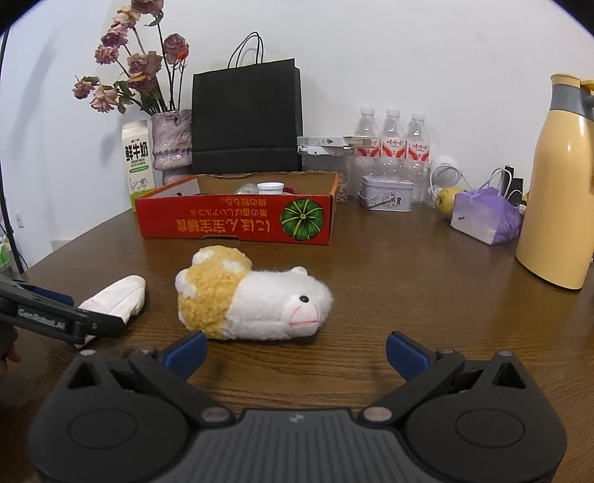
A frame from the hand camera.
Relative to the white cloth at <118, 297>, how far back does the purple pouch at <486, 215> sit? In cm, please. 14.9
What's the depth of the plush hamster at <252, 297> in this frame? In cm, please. 18.5
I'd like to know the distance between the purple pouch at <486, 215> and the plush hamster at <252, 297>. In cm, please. 42.0
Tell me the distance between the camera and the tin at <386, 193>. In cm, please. 53.3
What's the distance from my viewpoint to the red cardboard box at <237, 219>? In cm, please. 38.3
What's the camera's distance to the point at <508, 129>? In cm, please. 51.1
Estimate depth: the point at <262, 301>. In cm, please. 18.5
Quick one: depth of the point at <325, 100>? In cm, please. 58.5
